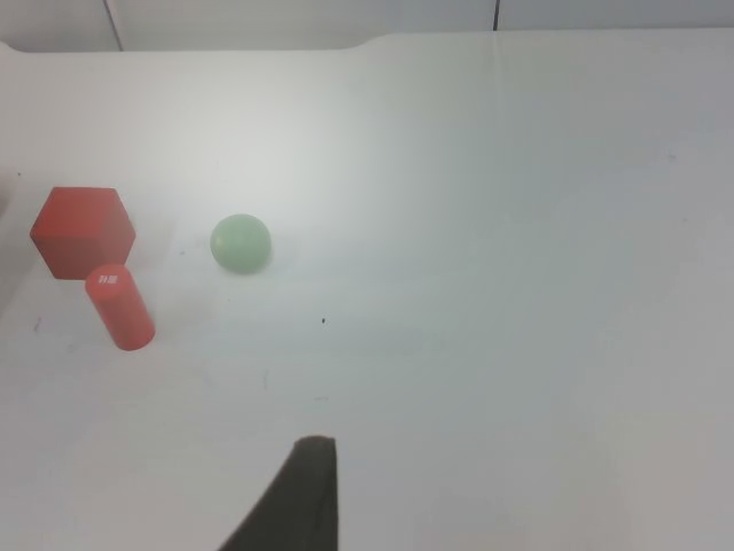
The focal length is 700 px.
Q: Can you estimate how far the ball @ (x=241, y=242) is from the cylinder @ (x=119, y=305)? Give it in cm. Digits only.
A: 9.6
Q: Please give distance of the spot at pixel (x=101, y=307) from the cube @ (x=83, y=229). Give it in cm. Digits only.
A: 7.6
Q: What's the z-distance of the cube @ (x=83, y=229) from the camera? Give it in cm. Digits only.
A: 48.8
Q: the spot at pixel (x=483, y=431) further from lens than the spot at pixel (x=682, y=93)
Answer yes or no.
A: No
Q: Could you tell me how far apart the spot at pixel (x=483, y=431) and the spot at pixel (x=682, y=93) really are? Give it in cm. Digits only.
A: 40.6
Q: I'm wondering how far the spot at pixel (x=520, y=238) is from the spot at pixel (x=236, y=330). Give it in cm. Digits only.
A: 22.4
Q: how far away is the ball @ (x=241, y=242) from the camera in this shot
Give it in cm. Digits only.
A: 49.7
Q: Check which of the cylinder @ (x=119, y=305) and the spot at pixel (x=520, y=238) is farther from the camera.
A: spot at pixel (x=520, y=238)
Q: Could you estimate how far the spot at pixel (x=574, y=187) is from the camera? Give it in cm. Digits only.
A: 56.9
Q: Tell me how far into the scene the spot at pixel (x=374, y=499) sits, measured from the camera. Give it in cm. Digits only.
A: 40.5
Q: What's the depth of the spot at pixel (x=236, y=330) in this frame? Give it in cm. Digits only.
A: 48.8
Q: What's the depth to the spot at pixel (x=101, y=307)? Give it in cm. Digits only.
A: 44.2
